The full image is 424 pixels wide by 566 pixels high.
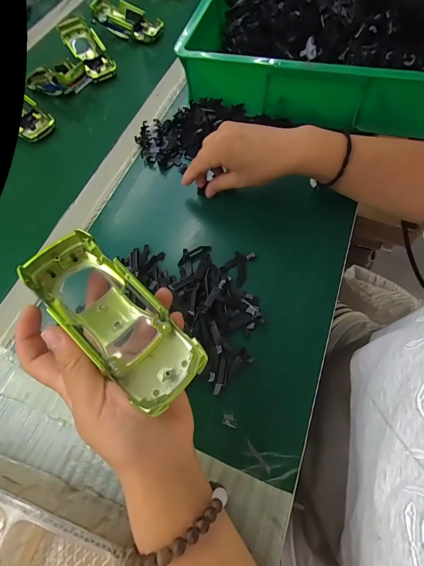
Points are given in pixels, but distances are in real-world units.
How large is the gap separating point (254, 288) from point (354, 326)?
273 mm

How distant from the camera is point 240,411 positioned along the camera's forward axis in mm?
261

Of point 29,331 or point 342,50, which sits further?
point 342,50

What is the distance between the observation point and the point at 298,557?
1.139ft

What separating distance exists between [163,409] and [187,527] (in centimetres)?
7.2

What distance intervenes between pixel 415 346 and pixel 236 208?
250 millimetres

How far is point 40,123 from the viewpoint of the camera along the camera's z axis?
45.7 centimetres

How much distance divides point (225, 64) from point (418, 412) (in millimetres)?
404

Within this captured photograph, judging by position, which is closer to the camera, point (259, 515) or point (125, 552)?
point (125, 552)

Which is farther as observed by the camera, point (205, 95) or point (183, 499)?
point (205, 95)

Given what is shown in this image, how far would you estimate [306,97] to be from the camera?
37.0cm

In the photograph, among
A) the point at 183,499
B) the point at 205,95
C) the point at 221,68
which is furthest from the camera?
the point at 205,95

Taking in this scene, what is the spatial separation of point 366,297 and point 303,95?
0.44 metres

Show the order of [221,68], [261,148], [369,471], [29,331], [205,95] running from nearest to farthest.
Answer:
[29,331], [369,471], [261,148], [221,68], [205,95]

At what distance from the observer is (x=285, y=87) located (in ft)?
1.20

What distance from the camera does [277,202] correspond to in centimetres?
37.4

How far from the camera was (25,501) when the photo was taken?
0.650 feet

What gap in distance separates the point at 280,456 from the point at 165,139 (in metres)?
0.40

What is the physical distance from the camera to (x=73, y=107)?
1.650 feet

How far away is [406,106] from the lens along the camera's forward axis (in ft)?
1.16

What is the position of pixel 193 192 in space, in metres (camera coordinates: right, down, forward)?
(-0.024, -0.119, 0.382)

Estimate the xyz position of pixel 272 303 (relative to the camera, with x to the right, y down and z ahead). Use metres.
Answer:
(0.063, 0.021, 0.303)

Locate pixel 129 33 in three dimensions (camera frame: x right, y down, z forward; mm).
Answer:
(-152, -462, 540)
